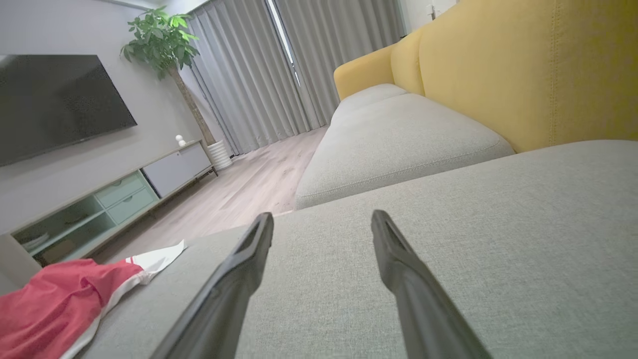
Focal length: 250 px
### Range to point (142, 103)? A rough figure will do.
Point (142, 103) sits about 270 cm away.

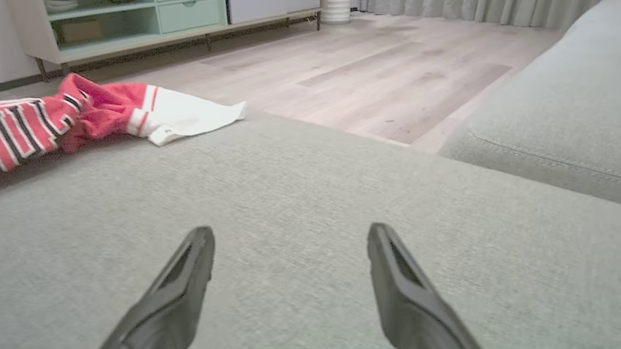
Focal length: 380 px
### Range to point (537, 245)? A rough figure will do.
Point (537, 245) sits about 23 cm away.

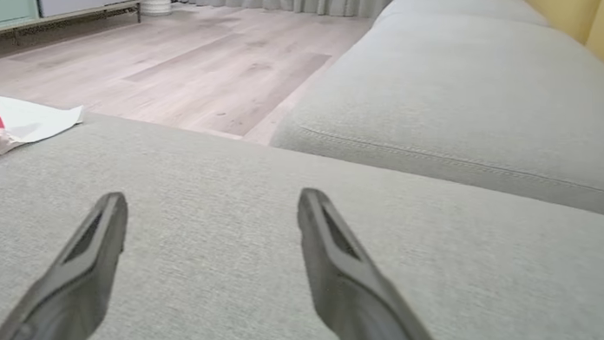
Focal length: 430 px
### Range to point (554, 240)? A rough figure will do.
Point (554, 240) sits about 34 cm away.

